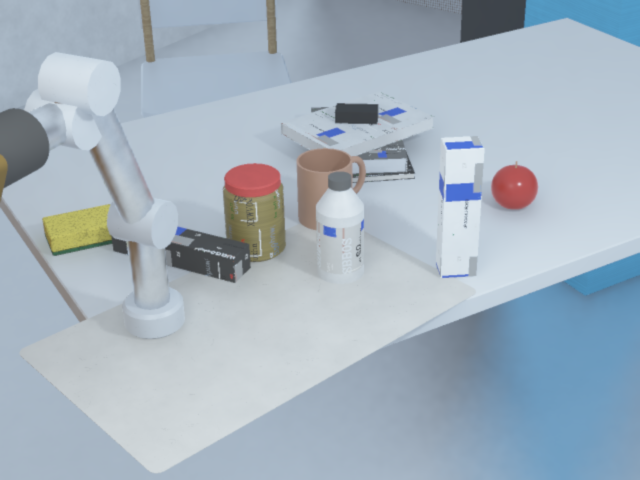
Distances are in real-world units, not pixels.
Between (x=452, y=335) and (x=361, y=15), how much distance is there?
102.65 inches

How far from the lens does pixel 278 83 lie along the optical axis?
10.321 ft

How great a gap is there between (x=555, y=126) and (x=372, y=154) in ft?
1.182

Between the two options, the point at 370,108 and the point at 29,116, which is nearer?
the point at 29,116

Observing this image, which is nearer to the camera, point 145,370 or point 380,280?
point 145,370

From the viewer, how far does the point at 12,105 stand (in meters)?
4.173

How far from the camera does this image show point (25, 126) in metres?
1.017

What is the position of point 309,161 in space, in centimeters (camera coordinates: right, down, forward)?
(-1.5, -11.3, 154.4)

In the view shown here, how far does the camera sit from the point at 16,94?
4.173m

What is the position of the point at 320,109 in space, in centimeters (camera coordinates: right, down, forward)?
(0.1, -22.0, 180.9)

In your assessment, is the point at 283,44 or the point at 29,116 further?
the point at 283,44

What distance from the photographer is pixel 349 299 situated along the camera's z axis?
1370mm

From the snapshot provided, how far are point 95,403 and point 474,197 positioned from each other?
1.727ft

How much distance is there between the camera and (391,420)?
2534mm

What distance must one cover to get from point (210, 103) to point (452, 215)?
2.322 feet

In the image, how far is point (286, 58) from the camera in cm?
460.4

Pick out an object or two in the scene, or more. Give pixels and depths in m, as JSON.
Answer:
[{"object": "bottle", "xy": [340, 231], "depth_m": 1.362}, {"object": "jar", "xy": [255, 209], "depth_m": 1.405}]

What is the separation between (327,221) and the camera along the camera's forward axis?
4.462ft
